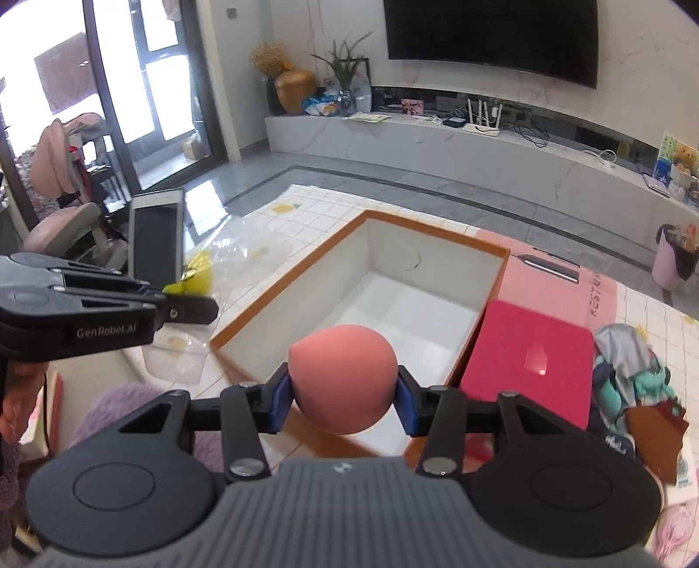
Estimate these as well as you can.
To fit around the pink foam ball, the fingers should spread 4.0 centimetres.
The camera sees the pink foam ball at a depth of 11.5 centimetres.
